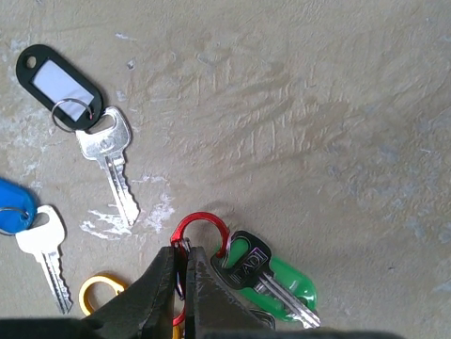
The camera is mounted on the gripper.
From the green-tagged key at pixel (265, 279), which vertical direction in the image leads to the black white-labelled plastic tag at pixel (43, 72)? Say up or down.
up
Which way across the photo must the green-tagged key at pixel (265, 279) be dragged so that it reaches the black white-labelled plastic tag at pixel (43, 72)? Answer right or left.
left
Looking at the gripper camera image, is the black white-labelled plastic tag at pixel (43, 72) wider than 4.7 centimeters? (yes/no)
no
